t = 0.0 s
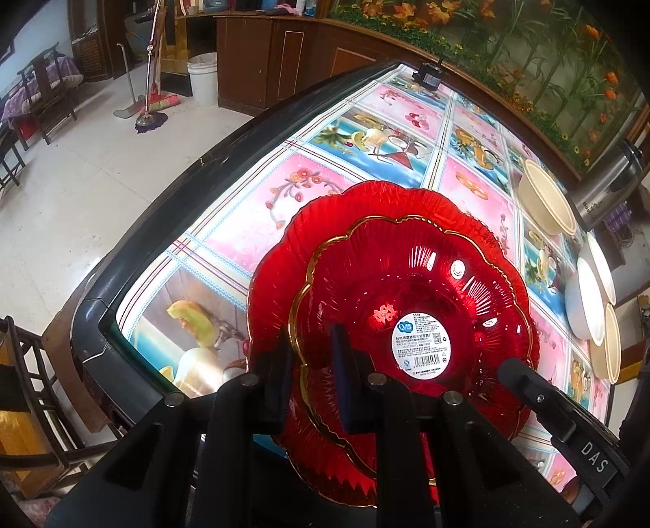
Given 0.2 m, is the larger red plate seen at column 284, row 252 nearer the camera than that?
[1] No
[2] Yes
[2] Yes
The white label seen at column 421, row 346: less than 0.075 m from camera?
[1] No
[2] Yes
[1] No
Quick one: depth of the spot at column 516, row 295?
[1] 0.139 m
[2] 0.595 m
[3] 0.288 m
[1] 0.139 m
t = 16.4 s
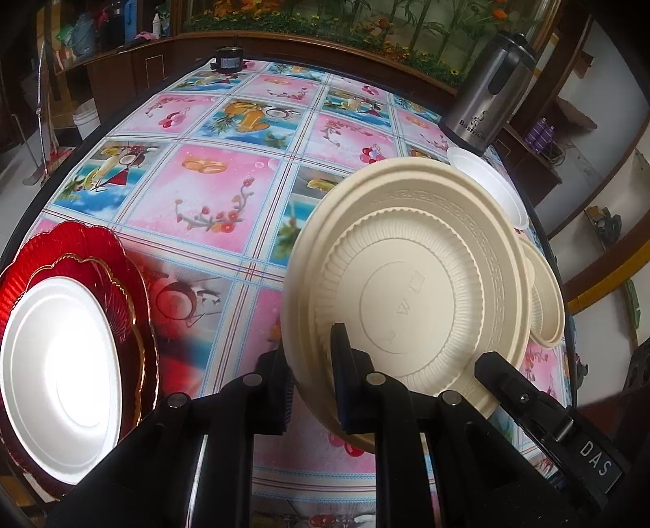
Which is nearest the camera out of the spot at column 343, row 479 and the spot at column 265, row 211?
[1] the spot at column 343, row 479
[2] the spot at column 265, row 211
[1] the spot at column 343, row 479
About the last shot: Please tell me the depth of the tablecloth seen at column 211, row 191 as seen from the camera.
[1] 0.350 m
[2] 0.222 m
[2] 0.222 m
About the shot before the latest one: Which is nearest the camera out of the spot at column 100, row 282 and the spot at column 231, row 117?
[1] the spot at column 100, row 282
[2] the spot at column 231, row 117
[1] the spot at column 100, row 282
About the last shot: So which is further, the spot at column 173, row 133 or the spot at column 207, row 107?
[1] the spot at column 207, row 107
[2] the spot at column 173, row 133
[1] the spot at column 207, row 107
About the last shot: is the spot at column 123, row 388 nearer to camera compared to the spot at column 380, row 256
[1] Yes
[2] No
[1] Yes
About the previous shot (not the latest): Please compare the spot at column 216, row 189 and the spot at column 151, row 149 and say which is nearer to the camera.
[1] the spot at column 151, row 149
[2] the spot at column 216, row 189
[2] the spot at column 216, row 189
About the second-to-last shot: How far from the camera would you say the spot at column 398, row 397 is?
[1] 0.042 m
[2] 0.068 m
[2] 0.068 m
